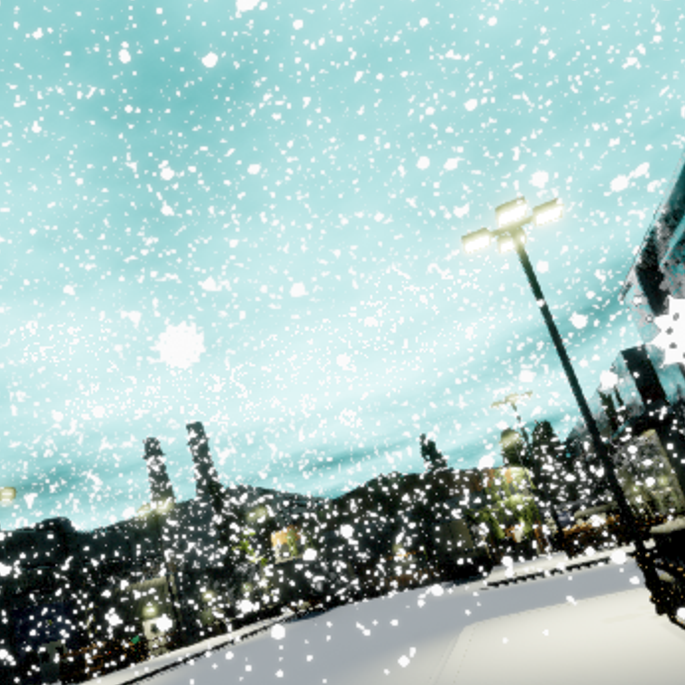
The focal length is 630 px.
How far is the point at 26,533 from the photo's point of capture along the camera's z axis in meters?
39.4

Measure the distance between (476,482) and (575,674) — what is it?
4912 centimetres

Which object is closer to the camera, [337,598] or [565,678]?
[565,678]

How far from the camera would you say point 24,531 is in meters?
39.0

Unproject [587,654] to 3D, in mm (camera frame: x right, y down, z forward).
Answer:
(4300, 5751, 11770)

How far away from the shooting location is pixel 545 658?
12176 mm

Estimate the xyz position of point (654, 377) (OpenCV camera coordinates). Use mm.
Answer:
(17781, 2580, 41192)

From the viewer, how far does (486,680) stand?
11.3 meters

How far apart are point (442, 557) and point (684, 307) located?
44.2m

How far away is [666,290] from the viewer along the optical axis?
7.93m

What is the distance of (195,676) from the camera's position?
79.1ft

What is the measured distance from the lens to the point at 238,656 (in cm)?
2817

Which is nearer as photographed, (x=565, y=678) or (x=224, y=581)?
(x=565, y=678)

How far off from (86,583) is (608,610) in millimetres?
39522

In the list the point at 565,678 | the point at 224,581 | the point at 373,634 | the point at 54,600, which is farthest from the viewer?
the point at 224,581

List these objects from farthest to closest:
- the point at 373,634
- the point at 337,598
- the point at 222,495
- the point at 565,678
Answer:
the point at 222,495
the point at 337,598
the point at 373,634
the point at 565,678

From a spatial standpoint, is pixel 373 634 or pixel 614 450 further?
pixel 614 450

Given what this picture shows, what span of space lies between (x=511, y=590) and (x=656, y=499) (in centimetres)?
2201

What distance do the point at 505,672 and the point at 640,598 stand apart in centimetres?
705

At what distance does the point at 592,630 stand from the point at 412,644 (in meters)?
7.27

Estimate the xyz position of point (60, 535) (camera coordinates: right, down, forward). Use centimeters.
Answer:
(-2102, 1447, 4273)

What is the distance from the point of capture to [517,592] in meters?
28.3

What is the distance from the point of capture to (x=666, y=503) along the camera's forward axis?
44927mm
